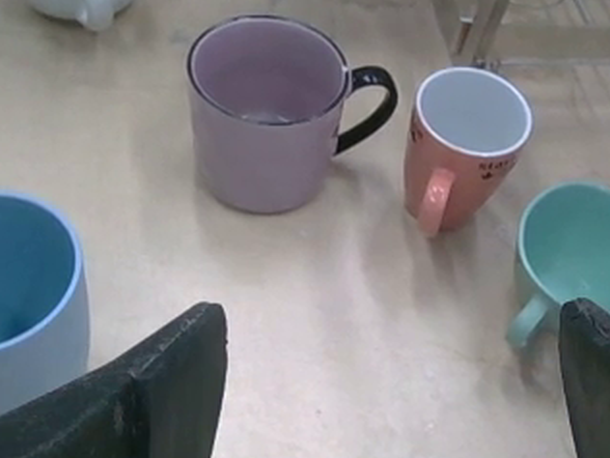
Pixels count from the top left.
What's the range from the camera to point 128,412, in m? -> Looks like 0.099 m.
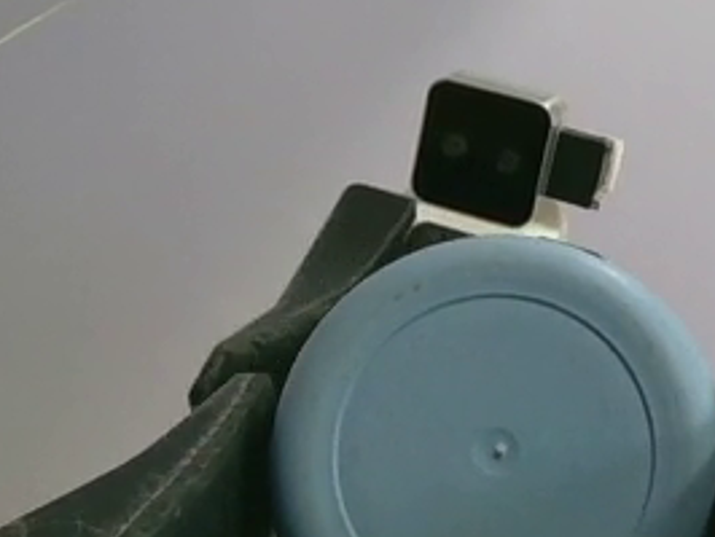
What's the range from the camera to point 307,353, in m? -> Looks like 0.133 m.
